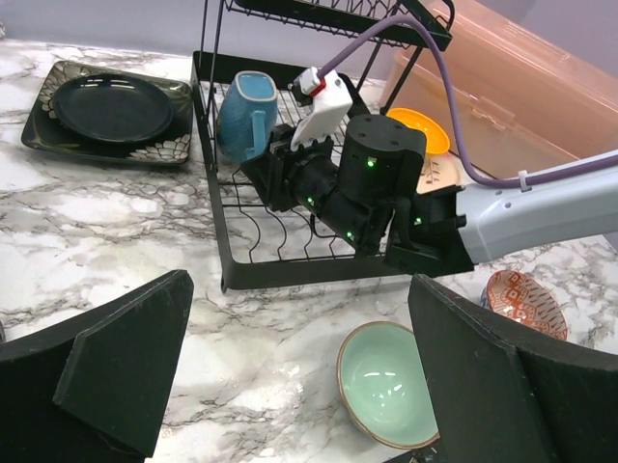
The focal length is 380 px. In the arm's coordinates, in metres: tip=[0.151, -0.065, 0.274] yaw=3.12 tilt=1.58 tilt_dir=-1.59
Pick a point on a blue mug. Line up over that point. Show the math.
Blue mug: at (247, 115)
Spot straight below the gripper: (219, 436)
Offset right in the picture: about -0.032 m (as if seen from straight overhead; perspective puts the point's pixel right of the landing spot)
Offset up in the picture: about 0.329 m
Picture right, in the arm's axes = (cos(yaw), sin(yaw)) = (cos(3.12), sin(3.12)) = (-1.000, 0.022)
Picture up, in the arm's axes = (-sin(yaw), cos(yaw)) = (-0.022, -1.000)
Move = offset right * picture right + offset up * picture up = -0.032 * (-1.000, 0.022) + 0.329 * (-0.022, -1.000) = (0.025, -0.330) m
New position = tip + move = (0.151, -0.065) + (0.025, -0.330) = (0.176, -0.395) m
Length of the move = sqrt(0.025^2 + (-0.330)^2) = 0.331 m
Lined up before the move (within 0.02 m)? 0.331 >= 0.02, so no
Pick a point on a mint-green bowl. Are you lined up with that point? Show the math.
Mint-green bowl: at (380, 378)
Spot straight below the gripper: (219, 436)
Offset right in the picture: about 0.162 m
Offset up in the picture: about 0.066 m
Picture right, in the arm's axes = (cos(yaw), sin(yaw)) = (cos(3.12), sin(3.12)) = (-1.000, 0.022)
Picture up, in the arm's axes = (-sin(yaw), cos(yaw)) = (-0.022, -1.000)
Move = offset right * picture right + offset up * picture up = 0.162 * (-1.000, 0.022) + 0.066 * (-0.022, -1.000) = (-0.163, -0.062) m
New position = tip + move = (0.151, -0.065) + (-0.163, -0.062) = (-0.012, -0.127) m
Length of the move = sqrt((-0.163)^2 + (-0.062)^2) = 0.174 m
Lined up (within 0.02 m)? 0.174 >= 0.02, so no
